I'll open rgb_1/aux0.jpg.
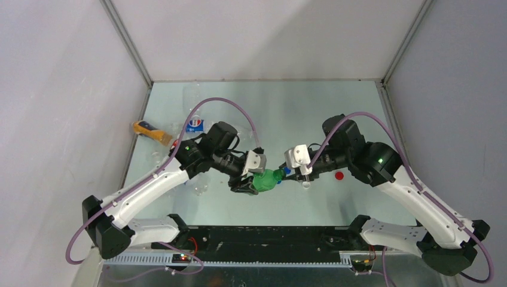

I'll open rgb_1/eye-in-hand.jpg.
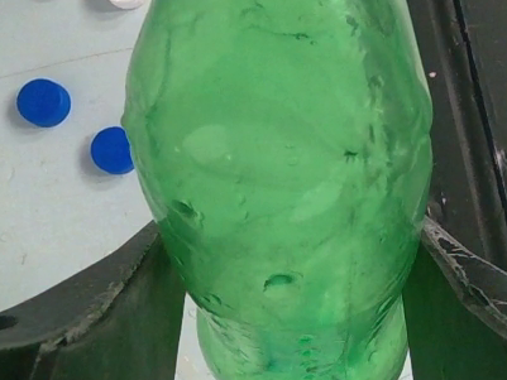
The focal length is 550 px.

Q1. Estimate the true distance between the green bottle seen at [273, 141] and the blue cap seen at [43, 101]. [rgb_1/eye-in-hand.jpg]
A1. 30.8 cm

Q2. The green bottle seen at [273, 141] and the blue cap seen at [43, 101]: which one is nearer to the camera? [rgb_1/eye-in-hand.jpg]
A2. the green bottle

